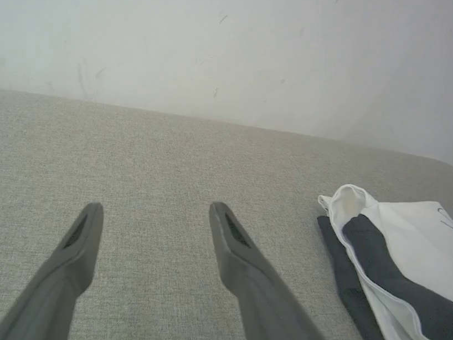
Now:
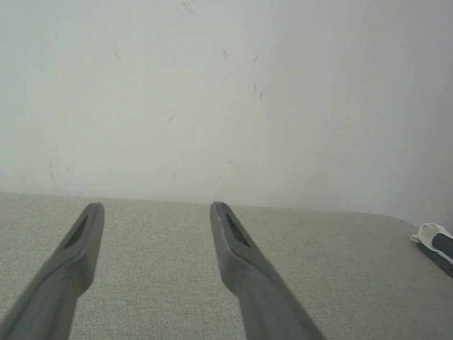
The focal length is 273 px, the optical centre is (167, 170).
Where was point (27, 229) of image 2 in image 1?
[60, 132]
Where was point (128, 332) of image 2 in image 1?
[178, 249]
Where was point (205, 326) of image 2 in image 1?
[261, 252]
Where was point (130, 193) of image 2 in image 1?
[163, 108]
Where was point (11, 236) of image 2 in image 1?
[42, 137]
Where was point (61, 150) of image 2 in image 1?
[90, 49]
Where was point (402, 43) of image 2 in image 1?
out of view
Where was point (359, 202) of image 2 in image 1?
[410, 143]
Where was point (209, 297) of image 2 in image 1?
[264, 221]
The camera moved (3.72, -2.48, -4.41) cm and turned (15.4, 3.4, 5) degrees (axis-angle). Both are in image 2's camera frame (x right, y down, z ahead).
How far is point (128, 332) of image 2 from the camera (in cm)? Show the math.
Same point in image 1: (178, 249)
Lens distortion: small
With the camera's turn undone = (178, 249) rotated by (-15.4, -3.4, -5) degrees = (173, 337)
Parallax in x = 173 − 128 = 45 px
Pixels from centre = 173 − 167 = 6 px
Depth = (focal length × move right − pixels from centre × move ahead) / parallax = (273 × 3.72 − 6 × (-4.41)) / 45 = (1015.56 − (-26.46)) / 45 = 1042.02 / 45 = 23.2 cm
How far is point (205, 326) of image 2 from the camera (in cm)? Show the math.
Same point in image 1: (261, 252)
Lens distortion: small
With the camera's turn undone = (261, 252) rotated by (-15.4, -3.4, -5) degrees = (264, 329)
Parallax in x = 264 − 205 = 59 px
Pixels from centre = 264 − 167 = 97 px
Depth = (focal length × move right − pixels from centre × move ahead) / parallax = (273 × 3.72 − 97 × (-4.41)) / 59 = (1015.56 − (-427.77)) / 59 = 1443.33 / 59 = 24.5 cm
